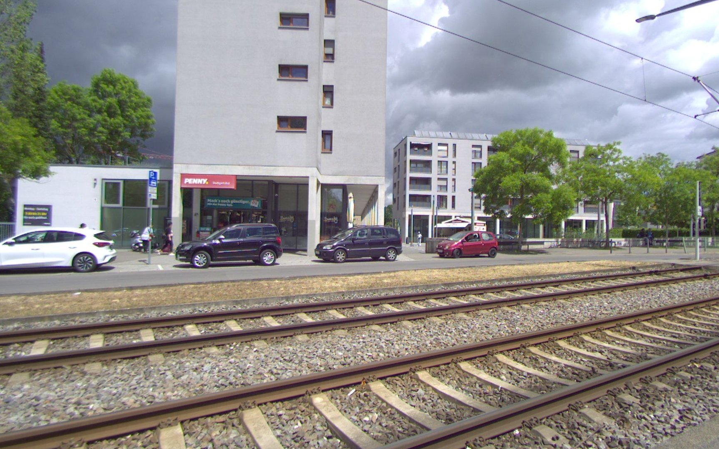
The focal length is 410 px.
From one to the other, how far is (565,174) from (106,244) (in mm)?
29916

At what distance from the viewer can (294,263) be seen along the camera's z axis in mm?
17057

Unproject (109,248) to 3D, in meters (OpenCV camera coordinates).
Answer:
(-9.06, 0.83, 15.04)

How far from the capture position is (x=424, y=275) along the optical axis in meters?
12.0

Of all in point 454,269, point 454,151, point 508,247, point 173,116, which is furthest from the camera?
point 454,151

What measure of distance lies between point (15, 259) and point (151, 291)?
26.1ft

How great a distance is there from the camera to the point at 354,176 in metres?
25.8

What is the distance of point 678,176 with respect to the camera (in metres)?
34.3

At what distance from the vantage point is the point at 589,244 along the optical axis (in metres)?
30.9

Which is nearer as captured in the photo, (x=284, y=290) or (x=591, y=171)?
(x=284, y=290)

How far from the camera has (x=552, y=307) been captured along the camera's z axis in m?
8.40

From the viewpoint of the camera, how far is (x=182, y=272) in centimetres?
1299

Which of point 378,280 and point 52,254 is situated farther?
point 52,254

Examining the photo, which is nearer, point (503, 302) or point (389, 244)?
point (503, 302)

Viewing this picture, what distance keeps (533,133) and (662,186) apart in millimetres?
17594

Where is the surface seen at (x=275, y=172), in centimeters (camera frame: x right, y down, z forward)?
(-460, -275, 2256)

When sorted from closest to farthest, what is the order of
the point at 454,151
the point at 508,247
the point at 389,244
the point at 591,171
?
the point at 389,244 → the point at 508,247 → the point at 591,171 → the point at 454,151

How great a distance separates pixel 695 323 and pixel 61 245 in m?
17.2

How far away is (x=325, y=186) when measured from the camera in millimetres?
27338

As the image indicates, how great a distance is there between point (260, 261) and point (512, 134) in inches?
744

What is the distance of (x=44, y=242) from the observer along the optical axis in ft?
44.9

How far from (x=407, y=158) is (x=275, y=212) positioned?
43734 mm

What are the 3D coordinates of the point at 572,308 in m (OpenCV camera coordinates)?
(4.19, 1.60, 8.08)
